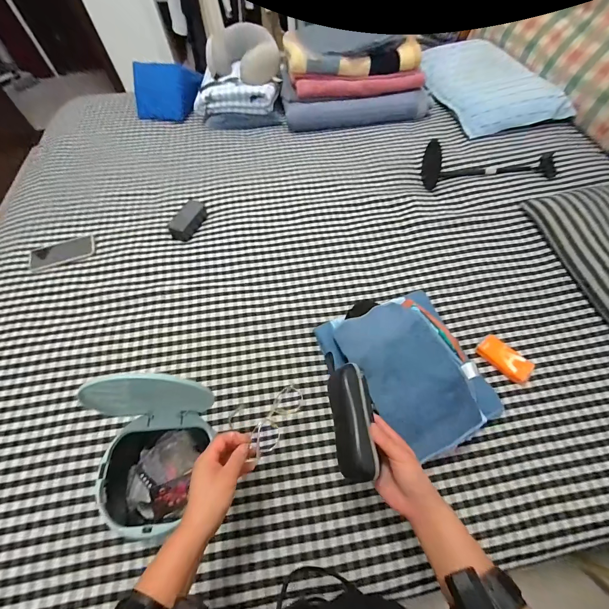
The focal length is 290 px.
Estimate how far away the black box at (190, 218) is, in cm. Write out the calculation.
Edges: (202, 202), (173, 239)
True span parallel to the image plane ≈ 13.9 cm
Span in the image = √((202 − 173)² + (239 − 202)²) = 47 px
Depth = focal length × true span ÷ span in the image = 290 × 13.9 ÷ 47 = 85.8 cm
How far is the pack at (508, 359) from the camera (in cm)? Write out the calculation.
Edges: (480, 342), (529, 378)
True span parallel to the image plane ≈ 14.2 cm
Span in the image = √((529 − 480)² + (378 − 342)²) = 61 px
Depth = focal length × true span ÷ span in the image = 290 × 14.2 ÷ 61 = 67.5 cm
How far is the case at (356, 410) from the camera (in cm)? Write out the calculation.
Edges: (345, 363), (361, 482)
True span parallel to the image plane ≈ 18.3 cm
Span in the image = √((361 − 345)² + (482 − 363)²) = 120 px
Depth = focal length × true span ÷ span in the image = 290 × 18.3 ÷ 120 = 44.2 cm
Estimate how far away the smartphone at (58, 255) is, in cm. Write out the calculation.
Edges: (29, 263), (95, 244)
True span parallel to the image plane ≈ 19.6 cm
Span in the image = √((95 − 29)² + (263 − 244)²) = 69 px
Depth = focal length × true span ÷ span in the image = 290 × 19.6 ÷ 69 = 82.4 cm
